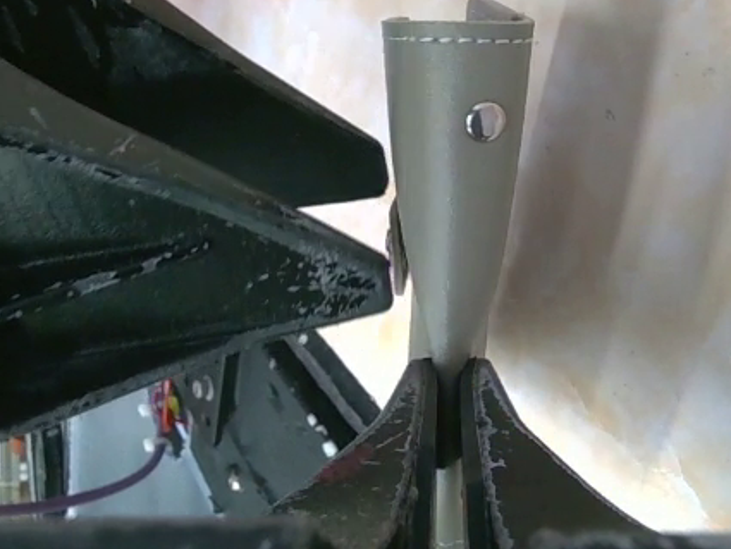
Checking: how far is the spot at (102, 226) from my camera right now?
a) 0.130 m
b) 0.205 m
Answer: a)
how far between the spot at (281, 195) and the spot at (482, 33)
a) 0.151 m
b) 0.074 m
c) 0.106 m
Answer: b)
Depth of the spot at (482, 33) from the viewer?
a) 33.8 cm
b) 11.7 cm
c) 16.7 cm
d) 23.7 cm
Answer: b)
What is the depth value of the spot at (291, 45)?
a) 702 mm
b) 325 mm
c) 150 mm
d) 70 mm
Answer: b)
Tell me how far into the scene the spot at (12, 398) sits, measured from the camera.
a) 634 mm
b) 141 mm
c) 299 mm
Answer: b)
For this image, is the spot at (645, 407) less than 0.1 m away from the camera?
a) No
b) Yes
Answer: a)
